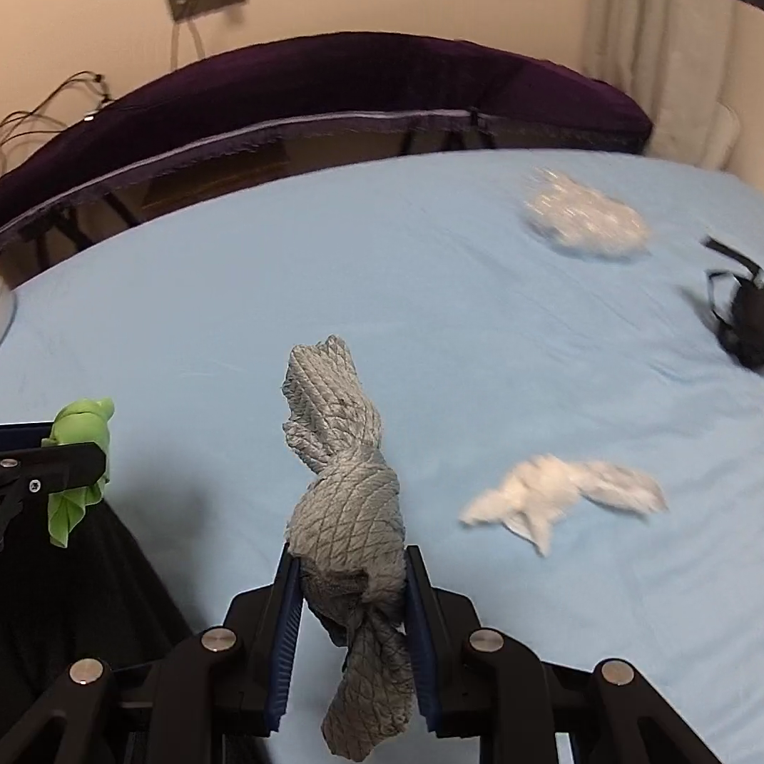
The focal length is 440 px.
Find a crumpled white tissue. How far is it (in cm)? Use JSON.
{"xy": [558, 493], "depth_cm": 24.2}
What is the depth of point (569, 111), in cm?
61.4
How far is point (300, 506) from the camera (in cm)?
12.1
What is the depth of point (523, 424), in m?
0.300
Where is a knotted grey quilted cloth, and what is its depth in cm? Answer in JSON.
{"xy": [344, 504], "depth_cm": 11.5}
